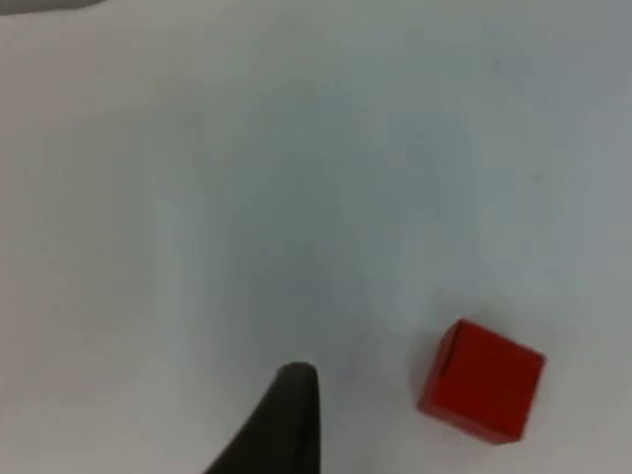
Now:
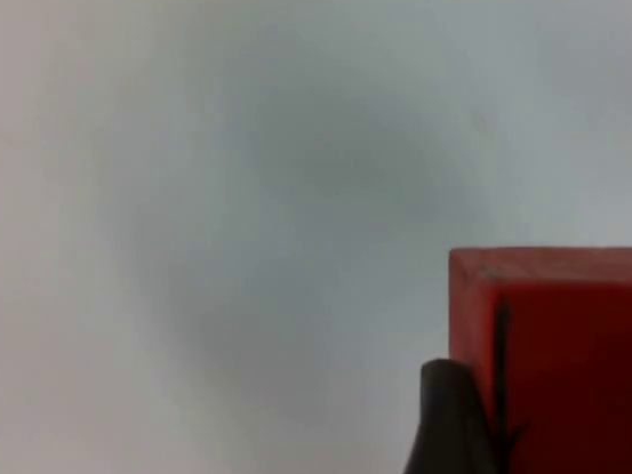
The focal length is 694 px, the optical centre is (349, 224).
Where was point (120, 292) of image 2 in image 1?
[285, 193]
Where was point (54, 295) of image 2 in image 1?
[245, 180]
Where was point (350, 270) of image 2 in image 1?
[432, 228]
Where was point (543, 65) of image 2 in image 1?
[593, 149]
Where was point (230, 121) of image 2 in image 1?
[386, 116]
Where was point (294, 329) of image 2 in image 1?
[386, 251]
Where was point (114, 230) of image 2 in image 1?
[294, 155]
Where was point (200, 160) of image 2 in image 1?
[360, 132]
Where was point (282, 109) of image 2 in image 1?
[421, 119]
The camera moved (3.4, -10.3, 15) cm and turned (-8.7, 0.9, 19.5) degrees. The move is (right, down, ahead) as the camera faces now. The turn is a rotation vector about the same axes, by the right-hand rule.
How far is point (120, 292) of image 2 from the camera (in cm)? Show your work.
Same point in image 1: (285, 193)
Lens distortion: small
With the camera's turn undone = (285, 193) rotated by (8.7, -0.9, -19.5) degrees = (248, 113)
Shift in y = 113 − 292 = -179 px
Pixels from centre = 113 − 224 = -111 px
Depth = (focal length × move down − pixels from centre × move ahead) ÷ shift = (694 × (-10.3) − (-111) × 15) ÷ (-179) = (-7148.2 − (-1665)) ÷ (-179) = -5483.2 ÷ (-179) = 30.6 cm
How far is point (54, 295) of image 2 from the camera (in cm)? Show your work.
Same point in image 1: (245, 180)
Lens distortion: small
With the camera's turn undone = (245, 180) rotated by (8.7, -0.9, -19.5) degrees = (205, 114)
Shift in y = 114 − 295 = -181 px
Pixels from centre = 114 − 224 = -110 px
Depth = (focal length × move down − pixels from centre × move ahead) ÷ shift = (694 × (-10.3) − (-110) × 15) ÷ (-181) = (-7148.2 − (-1650)) ÷ (-181) = -5498.2 ÷ (-181) = 30.4 cm
